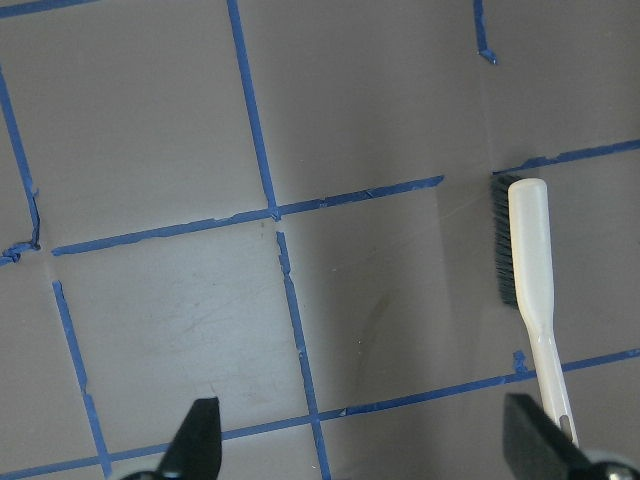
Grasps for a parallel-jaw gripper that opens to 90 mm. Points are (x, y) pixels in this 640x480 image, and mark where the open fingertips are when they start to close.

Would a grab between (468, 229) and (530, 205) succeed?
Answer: No

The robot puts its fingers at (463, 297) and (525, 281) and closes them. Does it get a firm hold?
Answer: No

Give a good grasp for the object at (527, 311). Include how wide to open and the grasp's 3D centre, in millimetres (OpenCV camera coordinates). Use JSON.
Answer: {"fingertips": [[496, 313], [556, 290]], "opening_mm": 69, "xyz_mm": [216, 64, 492]}

